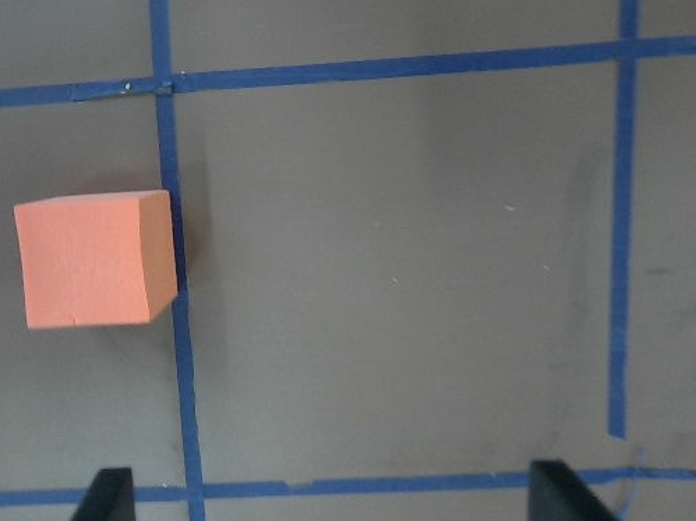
In reality, the orange block at pixel (98,251) is 3.0 inches wide.
The orange block at pixel (98,251) sits 11.9 inches from the camera.
